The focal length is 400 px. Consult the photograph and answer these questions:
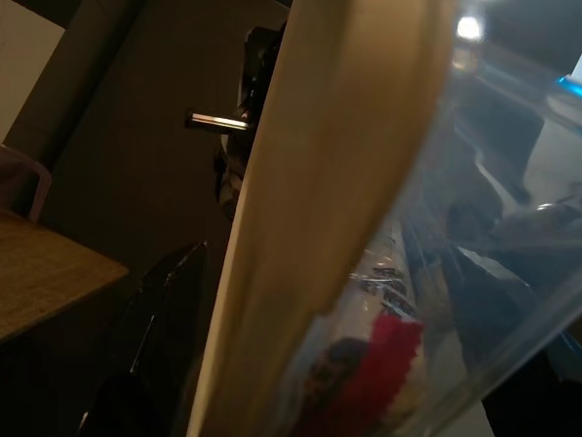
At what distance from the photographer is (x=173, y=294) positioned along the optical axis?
0.275ft

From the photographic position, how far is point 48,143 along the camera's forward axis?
2.866ft

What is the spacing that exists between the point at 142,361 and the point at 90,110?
0.98 metres

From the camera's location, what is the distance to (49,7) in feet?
2.69

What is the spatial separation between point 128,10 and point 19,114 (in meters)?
0.33

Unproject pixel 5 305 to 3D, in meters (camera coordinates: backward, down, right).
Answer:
(-0.479, 0.105, -0.344)

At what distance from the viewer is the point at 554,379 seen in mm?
67

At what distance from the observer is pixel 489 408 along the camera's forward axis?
0.08 meters

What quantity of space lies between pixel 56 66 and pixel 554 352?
992 millimetres

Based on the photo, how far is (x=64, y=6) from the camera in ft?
2.69

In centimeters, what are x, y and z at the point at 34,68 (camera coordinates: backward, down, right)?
(-82.0, -31.2, -53.3)

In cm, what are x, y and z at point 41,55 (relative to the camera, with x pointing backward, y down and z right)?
(-82.2, -34.1, -52.1)

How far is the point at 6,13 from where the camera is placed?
824 millimetres

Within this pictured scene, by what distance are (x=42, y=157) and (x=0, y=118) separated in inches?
4.09

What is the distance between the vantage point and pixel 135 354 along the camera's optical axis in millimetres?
69

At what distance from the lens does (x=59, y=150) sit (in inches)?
34.68
